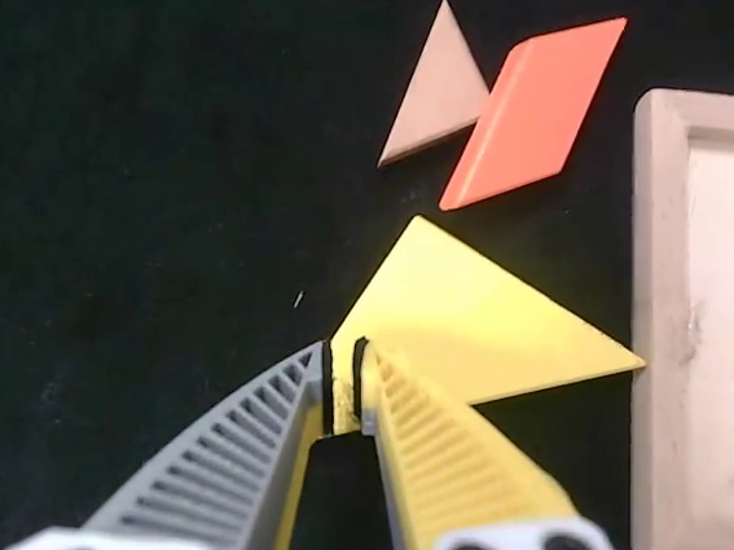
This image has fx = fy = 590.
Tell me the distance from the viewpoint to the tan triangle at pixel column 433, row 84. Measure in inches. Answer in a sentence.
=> The distance between the lens and the tan triangle at pixel column 433, row 84 is 6.1 inches.
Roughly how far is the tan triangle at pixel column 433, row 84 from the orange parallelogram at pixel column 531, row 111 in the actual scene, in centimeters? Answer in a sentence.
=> The distance separating the tan triangle at pixel column 433, row 84 and the orange parallelogram at pixel column 531, row 111 is roughly 2.6 centimeters.
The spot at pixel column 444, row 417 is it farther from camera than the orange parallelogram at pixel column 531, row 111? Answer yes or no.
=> no
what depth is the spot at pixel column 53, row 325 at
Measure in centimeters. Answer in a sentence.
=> The distance from the camera to the spot at pixel column 53, row 325 is 14.8 centimeters.
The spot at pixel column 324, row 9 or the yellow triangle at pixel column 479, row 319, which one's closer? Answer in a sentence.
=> Between the yellow triangle at pixel column 479, row 319 and the spot at pixel column 324, row 9, the lens is nearest to the yellow triangle at pixel column 479, row 319.
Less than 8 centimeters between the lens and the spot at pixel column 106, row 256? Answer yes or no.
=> no
